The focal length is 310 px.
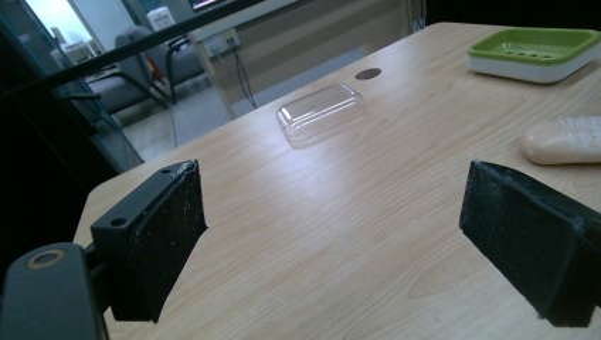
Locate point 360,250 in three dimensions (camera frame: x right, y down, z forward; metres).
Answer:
(0.055, 0.073, 0.282)

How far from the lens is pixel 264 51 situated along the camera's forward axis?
1.370 meters

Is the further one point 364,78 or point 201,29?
point 201,29

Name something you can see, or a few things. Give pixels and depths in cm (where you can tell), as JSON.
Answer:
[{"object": "lid", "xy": [321, 112], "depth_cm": 48.3}, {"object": "soap", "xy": [563, 140], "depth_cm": 27.9}, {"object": "dish", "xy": [532, 54]}]

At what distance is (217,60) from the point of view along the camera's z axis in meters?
1.337

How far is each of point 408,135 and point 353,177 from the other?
0.324ft

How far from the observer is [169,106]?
8.827 feet

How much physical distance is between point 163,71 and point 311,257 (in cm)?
275.0

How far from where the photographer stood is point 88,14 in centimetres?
285.4

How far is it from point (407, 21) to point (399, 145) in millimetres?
1340

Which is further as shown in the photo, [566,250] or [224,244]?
[224,244]

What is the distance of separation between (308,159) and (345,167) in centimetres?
6.3

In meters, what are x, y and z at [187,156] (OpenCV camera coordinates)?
(-0.207, -0.025, 0.564)

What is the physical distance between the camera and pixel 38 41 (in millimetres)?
1215

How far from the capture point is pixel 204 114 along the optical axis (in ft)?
7.451

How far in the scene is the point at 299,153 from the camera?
0.446 m

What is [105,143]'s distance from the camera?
1.215 metres

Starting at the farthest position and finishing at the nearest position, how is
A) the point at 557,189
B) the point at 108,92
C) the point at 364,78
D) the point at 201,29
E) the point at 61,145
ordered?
1. the point at 108,92
2. the point at 201,29
3. the point at 61,145
4. the point at 364,78
5. the point at 557,189
